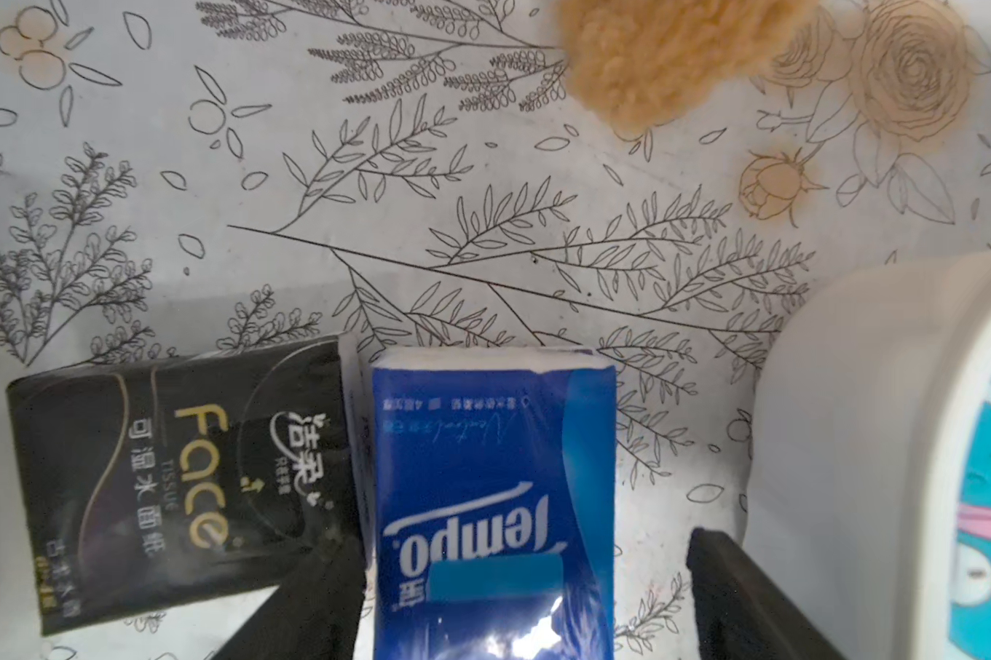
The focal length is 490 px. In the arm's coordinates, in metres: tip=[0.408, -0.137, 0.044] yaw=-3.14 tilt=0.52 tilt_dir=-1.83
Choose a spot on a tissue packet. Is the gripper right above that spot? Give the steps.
Tissue packet: pixel (490, 502)
Where the gripper would land: (512, 542)
Gap right in the picture ≈ -0.005 m
Gap up in the picture ≈ 0.008 m
Picture right, in the arm's axes = (cos(yaw), sin(yaw)) = (cos(-3.14), sin(-3.14)) = (-1.000, -0.002)
Picture up, in the arm's axes = (-sin(yaw), cos(yaw)) = (0.002, -1.000)
Move = gap right * picture right + gap up * picture up = -0.005 * (-1.000, -0.002) + 0.008 * (0.002, -1.000) = (0.005, -0.008) m
Target = tip + move = (0.408, -0.137) + (0.005, -0.008) = (0.413, -0.145) m
Distance to move = sqrt(0.005^2 + (-0.008)^2) = 0.009 m
Lined up (within 0.02 m)? 0.009 < 0.02, so yes
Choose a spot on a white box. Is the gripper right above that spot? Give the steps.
White box: pixel (867, 366)
Where the gripper would land: (512, 542)
Gap right in the picture ≈ 0.063 m
Gap up in the picture ≈ 0.034 m
Picture right, in the arm's axes = (cos(yaw), sin(yaw)) = (cos(-3.14), sin(-3.14)) = (-1.000, -0.002)
Picture up, in the arm's axes = (-sin(yaw), cos(yaw)) = (0.002, -1.000)
Move = gap right * picture right + gap up * picture up = 0.063 * (-1.000, -0.002) + 0.034 * (0.002, -1.000) = (-0.063, -0.034) m
Target = tip + move = (0.408, -0.137) + (-0.063, -0.034) = (0.345, -0.171) m
Distance to move = sqrt((-0.063)^2 + (-0.034)^2) = 0.072 m
Lined up (within 0.02 m)? 0.072 >= 0.02, so no
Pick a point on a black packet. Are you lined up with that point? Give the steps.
Black packet: pixel (180, 488)
Where the gripper would land: (512, 542)
Gap right in the picture ≈ -0.065 m
Gap up in the picture ≈ 0.011 m
Picture right, in the arm's axes = (cos(yaw), sin(yaw)) = (cos(-3.14), sin(-3.14)) = (-1.000, -0.002)
Picture up, in the arm's axes = (-sin(yaw), cos(yaw)) = (0.002, -1.000)
Move = gap right * picture right + gap up * picture up = -0.065 * (-1.000, -0.002) + 0.011 * (0.002, -1.000) = (0.065, -0.011) m
Target = tip + move = (0.408, -0.137) + (0.065, -0.011) = (0.473, -0.148) m
Distance to move = sqrt(0.065^2 + (-0.011)^2) = 0.066 m
Lined up (within 0.02 m)? 0.066 >= 0.02, so no
